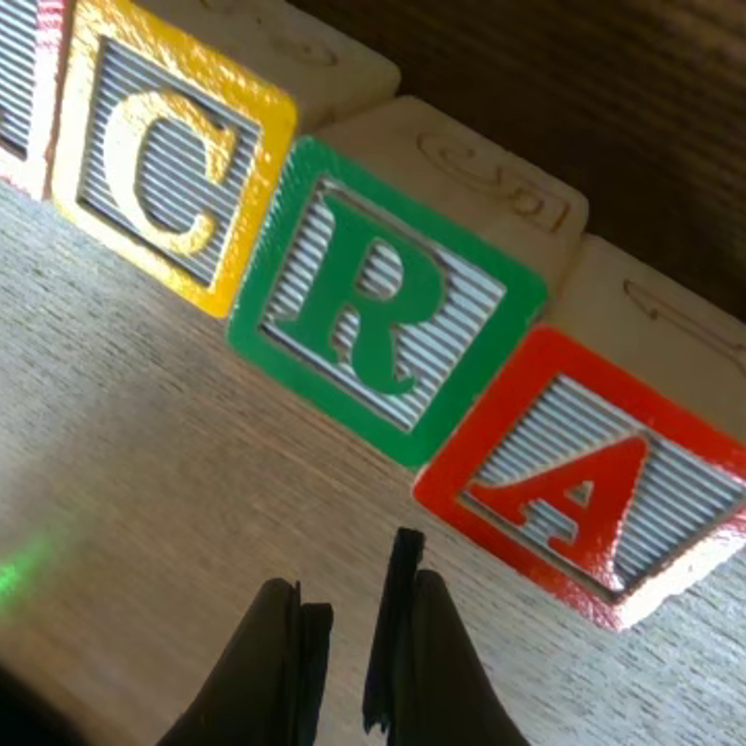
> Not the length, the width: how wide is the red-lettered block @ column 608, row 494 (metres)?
0.030 meters.
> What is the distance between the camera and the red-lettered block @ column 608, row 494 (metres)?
0.072 meters.
